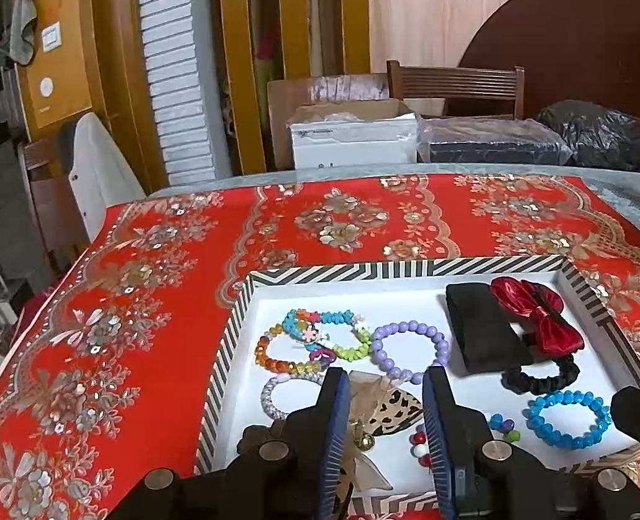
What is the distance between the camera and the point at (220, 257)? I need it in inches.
~18.9 in
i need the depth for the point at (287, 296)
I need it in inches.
~15.2 in
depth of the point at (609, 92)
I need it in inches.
~36.9 in
